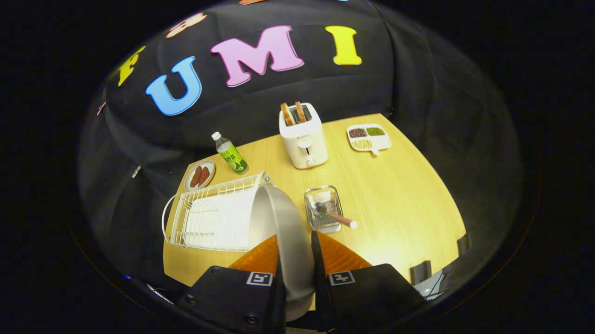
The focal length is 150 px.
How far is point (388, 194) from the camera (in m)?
0.364
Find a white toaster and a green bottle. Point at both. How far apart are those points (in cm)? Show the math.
White toaster: pixel (302, 135), depth ≈ 38.9 cm
Green bottle: pixel (226, 149), depth ≈ 45.4 cm
Difference across the image ≈ 25.3 cm
Depth difference = 45.4 - 38.9 = 6.5 cm
Distance = √(difference across the image² + depth difference²) = √(25.3² + 6.5²) = 26.1 cm
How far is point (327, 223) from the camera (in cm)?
34.2
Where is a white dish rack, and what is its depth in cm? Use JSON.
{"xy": [211, 215], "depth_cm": 44.5}
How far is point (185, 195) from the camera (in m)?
0.471
